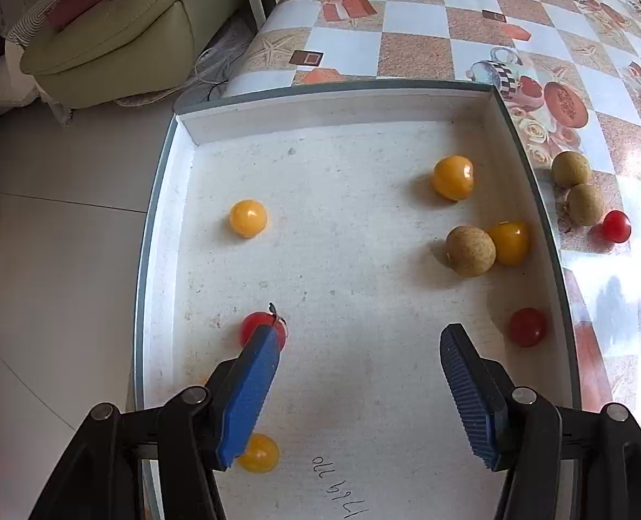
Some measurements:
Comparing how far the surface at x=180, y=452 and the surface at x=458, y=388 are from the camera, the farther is the surface at x=458, y=388.
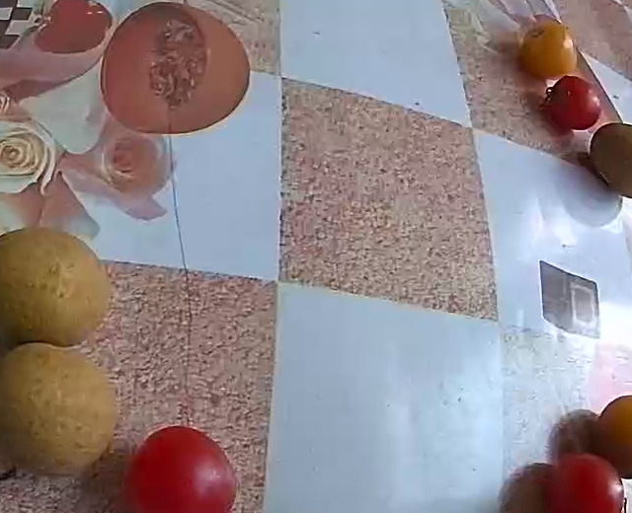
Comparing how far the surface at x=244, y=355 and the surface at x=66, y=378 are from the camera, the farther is the surface at x=244, y=355.
